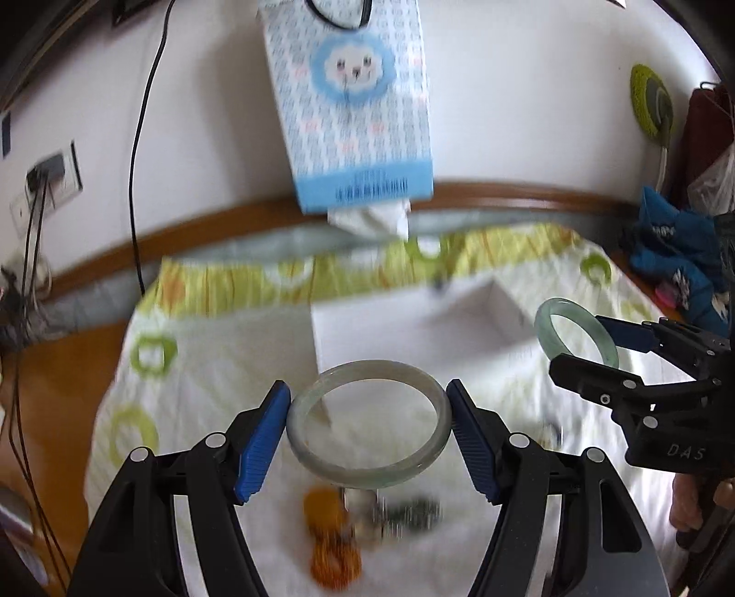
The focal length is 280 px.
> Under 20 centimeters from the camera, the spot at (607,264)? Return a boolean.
false
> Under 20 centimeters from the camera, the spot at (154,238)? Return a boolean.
false
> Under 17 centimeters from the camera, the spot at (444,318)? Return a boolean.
false
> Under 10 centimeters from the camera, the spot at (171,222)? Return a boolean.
false
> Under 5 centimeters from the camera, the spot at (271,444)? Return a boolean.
false
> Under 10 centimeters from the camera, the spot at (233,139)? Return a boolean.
false
